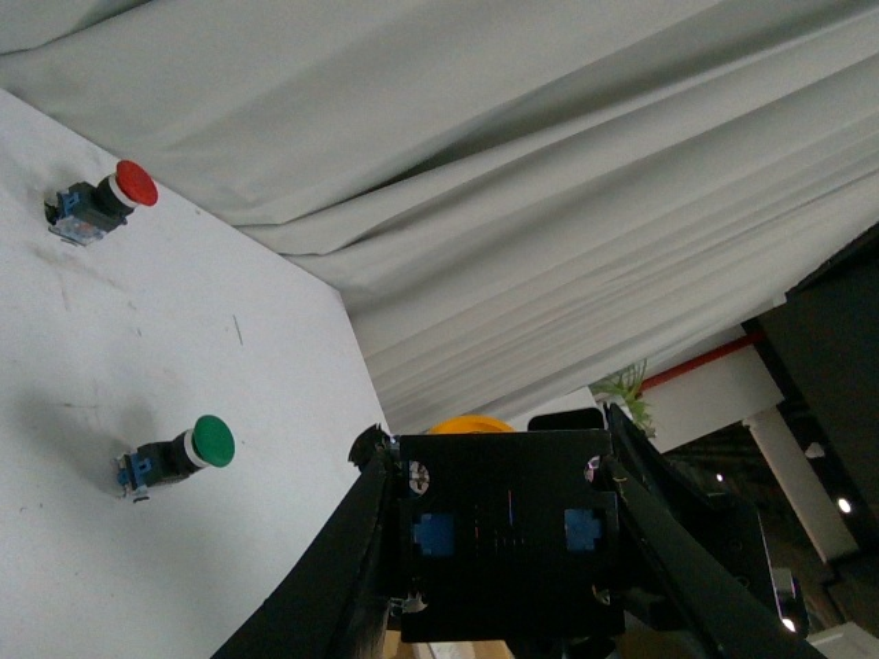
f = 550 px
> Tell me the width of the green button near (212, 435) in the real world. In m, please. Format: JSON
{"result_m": 0.028}
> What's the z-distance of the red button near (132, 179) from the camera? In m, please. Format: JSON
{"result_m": 0.419}
